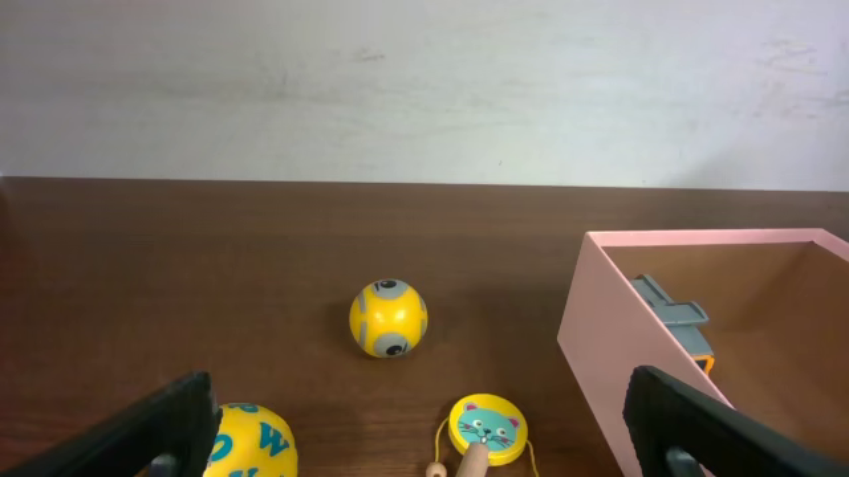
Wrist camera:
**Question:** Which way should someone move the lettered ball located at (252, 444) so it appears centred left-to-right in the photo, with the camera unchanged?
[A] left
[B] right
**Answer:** B

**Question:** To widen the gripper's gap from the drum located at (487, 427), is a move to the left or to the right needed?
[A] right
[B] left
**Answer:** B

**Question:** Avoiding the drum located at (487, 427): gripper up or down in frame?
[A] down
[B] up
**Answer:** B

